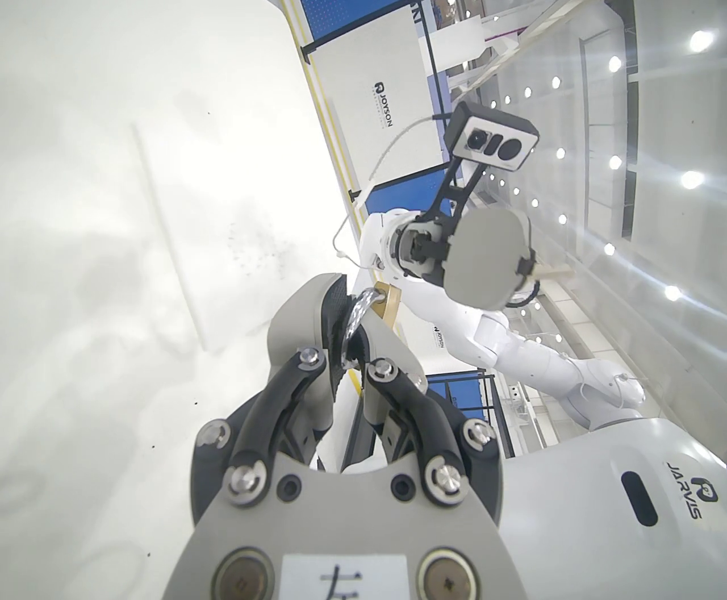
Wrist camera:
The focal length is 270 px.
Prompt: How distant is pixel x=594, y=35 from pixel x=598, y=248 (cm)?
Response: The distance is about 303.4 cm.

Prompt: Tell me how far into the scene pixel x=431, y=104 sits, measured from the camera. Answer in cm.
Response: I'd say 244.3 cm.

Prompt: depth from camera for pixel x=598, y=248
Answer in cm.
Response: 426.3 cm or so.

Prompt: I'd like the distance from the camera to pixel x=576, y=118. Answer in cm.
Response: It's 395.0 cm away.

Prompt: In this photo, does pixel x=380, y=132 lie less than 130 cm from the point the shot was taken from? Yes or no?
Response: No

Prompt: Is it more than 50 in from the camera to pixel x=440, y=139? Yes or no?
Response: Yes

